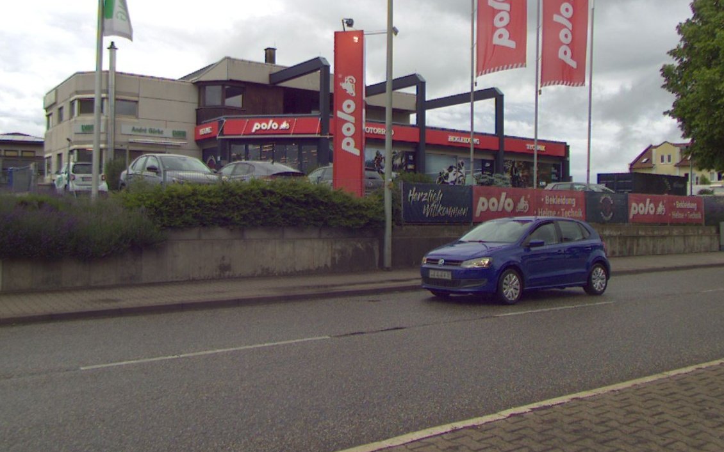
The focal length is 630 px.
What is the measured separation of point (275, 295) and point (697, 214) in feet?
66.7

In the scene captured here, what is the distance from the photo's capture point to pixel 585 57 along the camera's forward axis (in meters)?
22.0

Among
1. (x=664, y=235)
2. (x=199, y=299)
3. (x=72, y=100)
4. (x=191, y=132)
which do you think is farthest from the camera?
(x=191, y=132)

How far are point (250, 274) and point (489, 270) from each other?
192 inches

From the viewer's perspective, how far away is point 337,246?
1461 cm

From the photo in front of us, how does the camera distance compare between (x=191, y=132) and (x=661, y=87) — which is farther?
(x=661, y=87)

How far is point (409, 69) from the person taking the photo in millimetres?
38870

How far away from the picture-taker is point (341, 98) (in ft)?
52.2

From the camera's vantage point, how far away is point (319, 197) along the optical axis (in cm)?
1422

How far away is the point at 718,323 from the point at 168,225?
29.5ft

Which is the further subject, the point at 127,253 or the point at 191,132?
the point at 191,132

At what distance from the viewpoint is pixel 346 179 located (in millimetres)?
15949

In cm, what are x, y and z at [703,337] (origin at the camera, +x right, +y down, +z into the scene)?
(375, 118, 764)

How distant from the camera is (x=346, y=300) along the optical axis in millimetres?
10929

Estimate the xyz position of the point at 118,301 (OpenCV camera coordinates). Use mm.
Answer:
(-3658, 1109, 9168)

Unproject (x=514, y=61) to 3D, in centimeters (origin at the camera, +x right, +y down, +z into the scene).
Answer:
(417, -442, 1802)

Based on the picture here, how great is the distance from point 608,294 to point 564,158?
3818 cm

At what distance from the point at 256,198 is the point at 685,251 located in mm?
16595

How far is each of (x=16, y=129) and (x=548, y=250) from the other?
7530 cm

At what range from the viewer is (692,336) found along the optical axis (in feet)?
25.4

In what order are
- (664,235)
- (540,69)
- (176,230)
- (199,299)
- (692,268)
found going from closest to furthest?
(199,299)
(176,230)
(692,268)
(540,69)
(664,235)

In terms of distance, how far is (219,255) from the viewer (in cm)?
1271

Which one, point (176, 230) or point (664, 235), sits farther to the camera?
point (664, 235)
